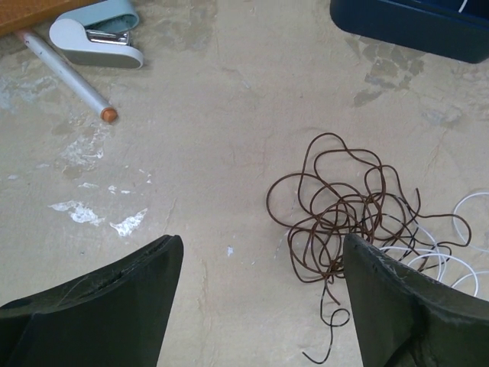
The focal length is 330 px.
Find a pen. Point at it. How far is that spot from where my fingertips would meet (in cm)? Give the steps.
Where the fingertips would meet: pixel (261, 242), depth ≈ 14.8 cm
Pen: pixel (64, 73), depth ≈ 26.5 cm
Ahead = object depth − fingertip depth = 26.5 − 14.8 = 11.7 cm
Right of the fingertips ≈ -16.6 cm
Down from the fingertips ≈ -11.7 cm
Distance = √(ahead² + right² + down²) = √(11.7² + (-16.6)² + (-11.7)²) = 23.4 cm
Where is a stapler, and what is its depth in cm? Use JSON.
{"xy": [98, 34], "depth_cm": 26.2}
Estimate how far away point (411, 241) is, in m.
0.315
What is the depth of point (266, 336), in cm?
28.3
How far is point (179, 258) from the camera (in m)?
0.144
